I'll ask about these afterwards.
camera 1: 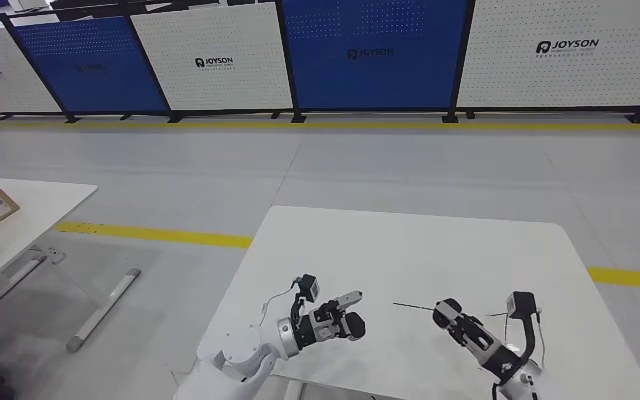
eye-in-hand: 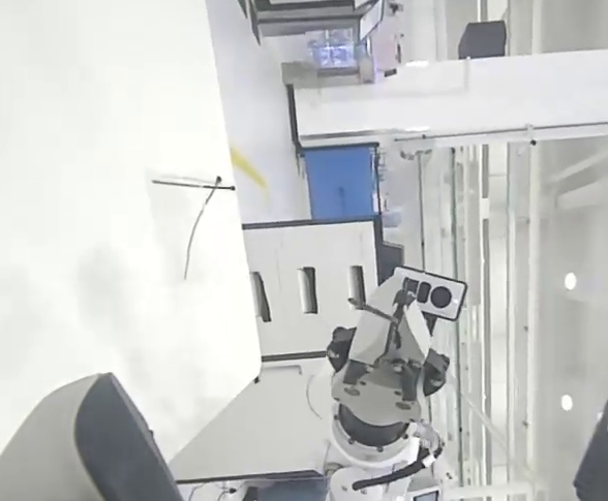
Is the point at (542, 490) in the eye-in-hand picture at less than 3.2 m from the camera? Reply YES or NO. NO.
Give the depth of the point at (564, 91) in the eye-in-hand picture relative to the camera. I'd say 3.52 m.
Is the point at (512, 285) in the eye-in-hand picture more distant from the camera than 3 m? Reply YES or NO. YES.
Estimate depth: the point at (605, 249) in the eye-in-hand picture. It's about 4.04 m away.
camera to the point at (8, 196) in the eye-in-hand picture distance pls About 0.27 m from the camera.
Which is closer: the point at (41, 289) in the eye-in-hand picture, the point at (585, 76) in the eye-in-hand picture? The point at (41, 289) in the eye-in-hand picture sits closer.
